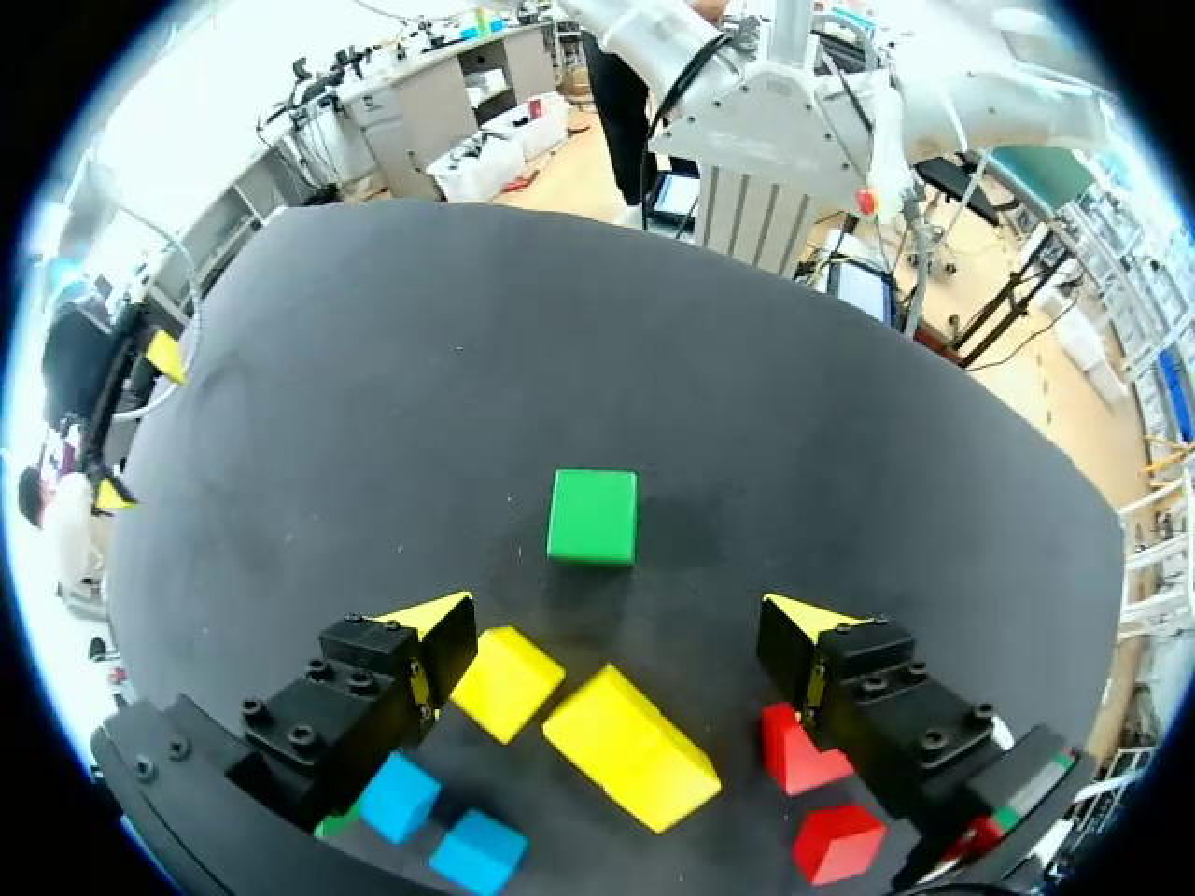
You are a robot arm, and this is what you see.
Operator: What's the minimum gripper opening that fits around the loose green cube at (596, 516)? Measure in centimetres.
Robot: Approximately 3.2 centimetres
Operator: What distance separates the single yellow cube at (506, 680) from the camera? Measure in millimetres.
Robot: Approximately 117 millimetres
